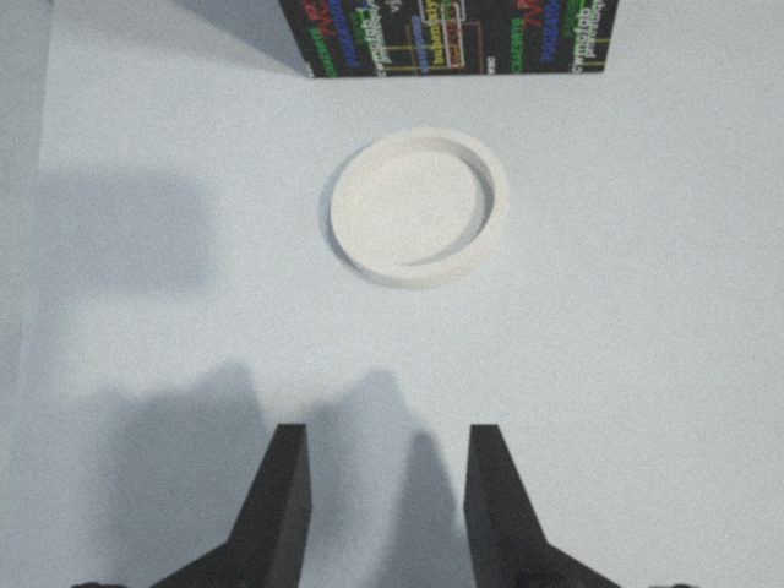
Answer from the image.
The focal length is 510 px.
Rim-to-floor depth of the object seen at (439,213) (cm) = 0.7
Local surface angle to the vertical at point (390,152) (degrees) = 4
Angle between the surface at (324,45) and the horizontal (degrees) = 90
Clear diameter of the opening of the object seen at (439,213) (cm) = 4.4
